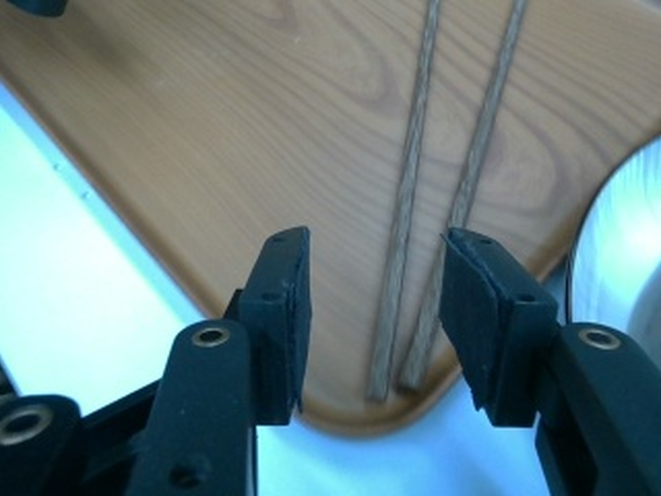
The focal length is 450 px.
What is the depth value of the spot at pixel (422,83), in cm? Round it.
21
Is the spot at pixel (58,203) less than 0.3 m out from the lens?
Yes.
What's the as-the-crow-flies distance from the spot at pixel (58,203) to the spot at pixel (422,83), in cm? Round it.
17
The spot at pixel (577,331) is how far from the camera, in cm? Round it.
7
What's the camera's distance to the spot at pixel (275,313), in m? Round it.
0.07
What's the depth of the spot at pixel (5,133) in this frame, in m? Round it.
0.21
